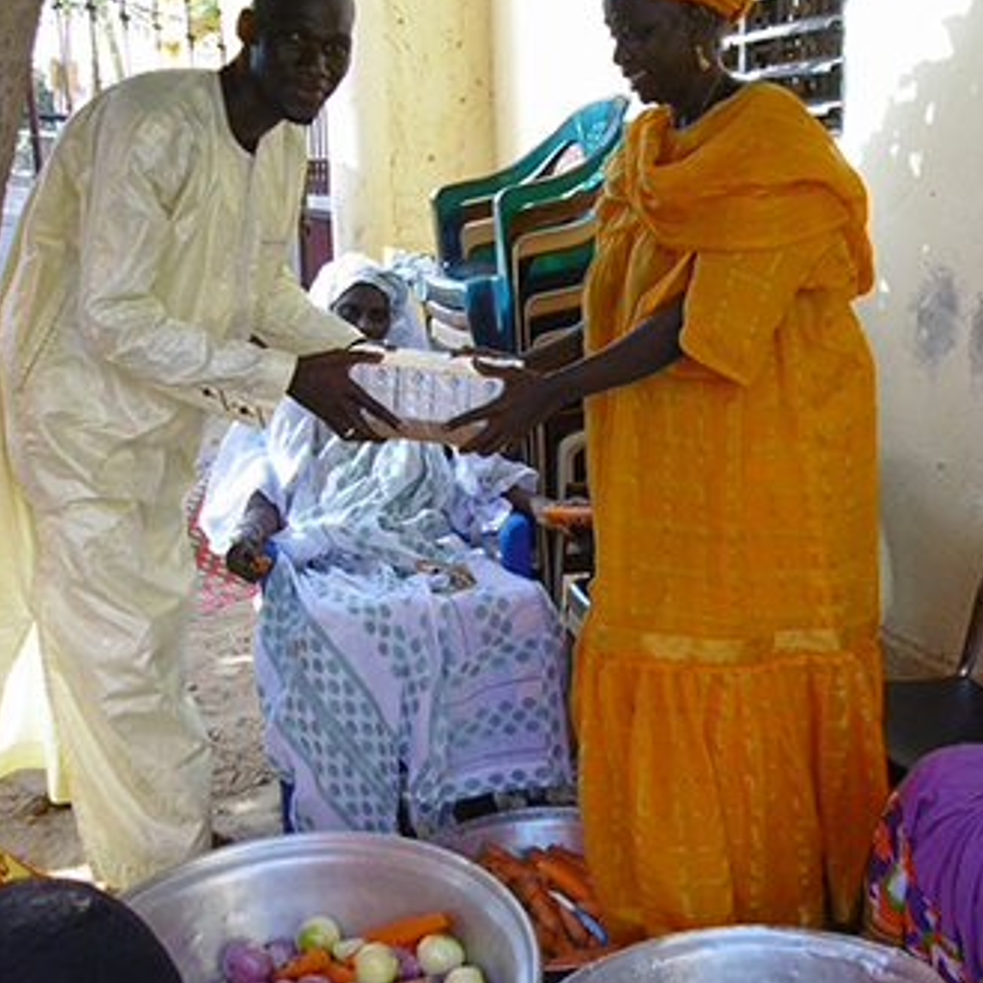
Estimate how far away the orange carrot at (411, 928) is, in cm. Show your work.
Opposite edges: (365, 941), (446, 912)
Real size ≈ 16.2 cm
Size in pixels = sqrt((446 - 365)^2 + (941 - 912)^2) = 86 px
Focal length ≈ 1260 px
Distance from the camera = focal length * real size / size in pixels = 1260 * 16.2 / 86 = 237.3 cm
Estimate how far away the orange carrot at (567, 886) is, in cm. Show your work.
Opposite edges: (540, 850), (597, 914)
Real size ≈ 19.4 cm
Size in pixels = sqrt((597 - 540)^2 + (914 - 850)^2) = 86 px
Distance from the camera = focal length * real size / size in pixels = 1260 * 19.4 / 86 = 284.2 cm
